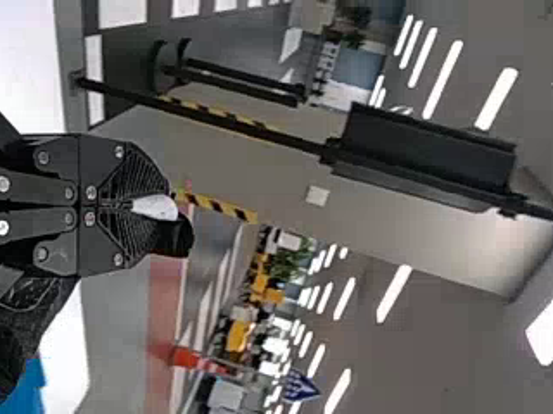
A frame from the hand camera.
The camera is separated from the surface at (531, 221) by 2.3 m.
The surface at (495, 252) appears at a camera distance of 2.4 m.
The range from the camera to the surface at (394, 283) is 5.0 m.
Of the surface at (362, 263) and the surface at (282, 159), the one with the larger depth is the surface at (362, 263).
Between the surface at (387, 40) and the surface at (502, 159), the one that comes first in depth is the surface at (502, 159).
